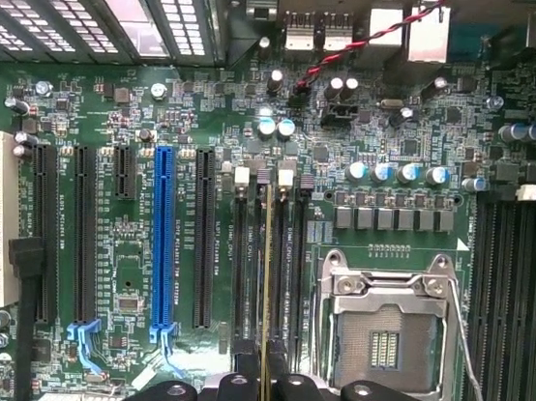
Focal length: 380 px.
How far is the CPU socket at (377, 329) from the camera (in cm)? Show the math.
True size ≈ 7.0 cm
Edges: (330, 327), (459, 333)
Apparent size = √((459 - 330)² + (333 - 327)²) = 129 px
Distance = focal length × true size / apparent size = 380 × 7.0 / 129 = 20.6 cm
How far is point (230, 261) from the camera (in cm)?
19.9
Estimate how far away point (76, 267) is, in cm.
19.2
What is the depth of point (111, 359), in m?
0.203
